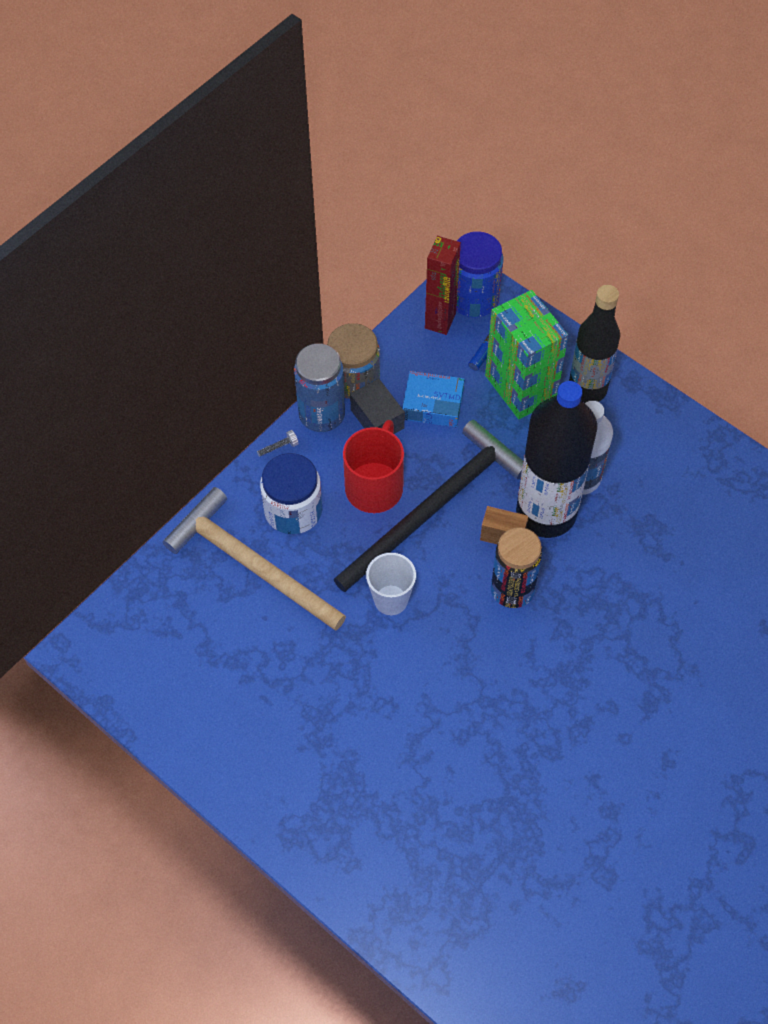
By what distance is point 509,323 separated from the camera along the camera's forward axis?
6.726 ft

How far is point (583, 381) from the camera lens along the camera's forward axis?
2139mm

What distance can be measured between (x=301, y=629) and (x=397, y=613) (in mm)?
134

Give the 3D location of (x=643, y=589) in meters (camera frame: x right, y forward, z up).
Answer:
(0.363, 2.035, -0.108)

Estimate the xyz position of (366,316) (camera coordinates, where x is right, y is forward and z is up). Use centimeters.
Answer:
(-3.8, 312.3, 42.0)

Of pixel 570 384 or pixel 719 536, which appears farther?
pixel 719 536

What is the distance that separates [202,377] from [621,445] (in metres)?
0.855

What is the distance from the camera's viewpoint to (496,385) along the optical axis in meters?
2.186

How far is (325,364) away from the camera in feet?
6.734

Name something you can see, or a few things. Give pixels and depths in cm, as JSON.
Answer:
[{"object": "block", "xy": [376, 407], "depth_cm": 212.8}, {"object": "box", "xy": [442, 284], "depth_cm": 214.1}]

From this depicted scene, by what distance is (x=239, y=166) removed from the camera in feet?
7.634

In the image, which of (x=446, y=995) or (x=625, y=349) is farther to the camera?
(x=625, y=349)

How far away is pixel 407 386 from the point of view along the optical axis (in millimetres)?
2165

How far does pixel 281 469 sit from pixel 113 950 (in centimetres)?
98.4

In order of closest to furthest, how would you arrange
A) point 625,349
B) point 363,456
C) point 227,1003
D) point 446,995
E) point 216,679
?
point 446,995 < point 216,679 < point 363,456 < point 227,1003 < point 625,349

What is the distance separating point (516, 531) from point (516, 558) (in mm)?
40

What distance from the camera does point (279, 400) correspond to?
9.703 ft

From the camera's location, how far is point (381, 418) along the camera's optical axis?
2119mm
